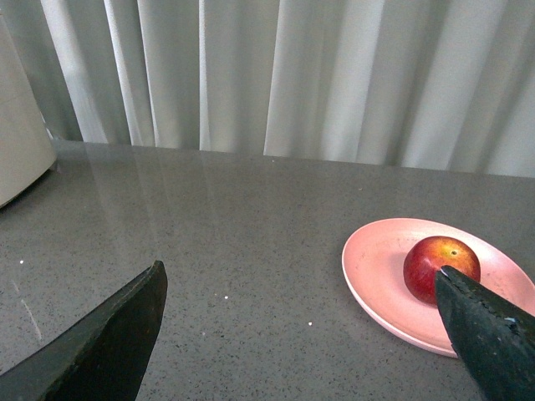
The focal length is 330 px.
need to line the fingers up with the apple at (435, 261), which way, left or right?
right

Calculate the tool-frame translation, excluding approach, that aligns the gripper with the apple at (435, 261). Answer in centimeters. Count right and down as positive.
(17.7, 16.8)

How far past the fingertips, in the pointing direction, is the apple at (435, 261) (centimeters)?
20.8

